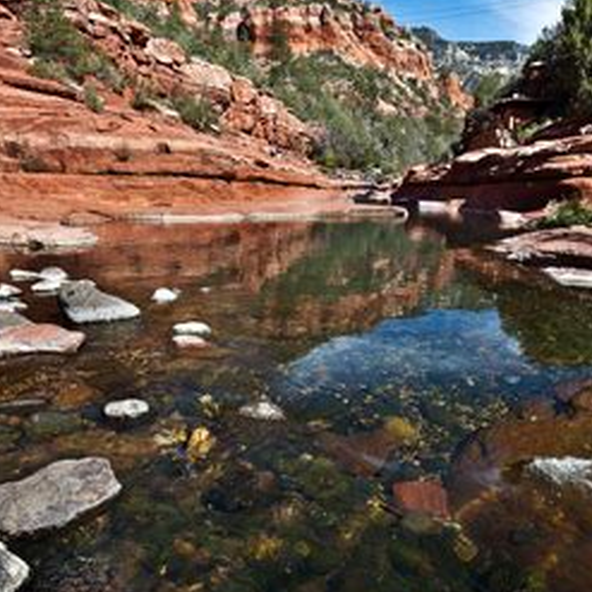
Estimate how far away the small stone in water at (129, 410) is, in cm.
456.1
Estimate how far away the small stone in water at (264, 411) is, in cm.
476.2
